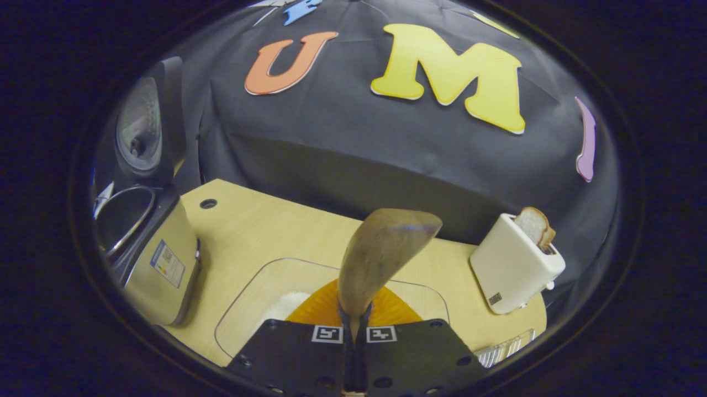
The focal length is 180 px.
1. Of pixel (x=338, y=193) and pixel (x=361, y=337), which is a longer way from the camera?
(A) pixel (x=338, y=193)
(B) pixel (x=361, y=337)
A
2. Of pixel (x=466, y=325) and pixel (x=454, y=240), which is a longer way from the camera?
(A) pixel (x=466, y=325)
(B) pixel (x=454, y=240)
B
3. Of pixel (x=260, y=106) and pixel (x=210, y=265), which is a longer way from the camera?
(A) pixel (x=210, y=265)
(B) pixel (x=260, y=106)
B
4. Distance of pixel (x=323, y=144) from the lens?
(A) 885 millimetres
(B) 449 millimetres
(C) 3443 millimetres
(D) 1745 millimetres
B
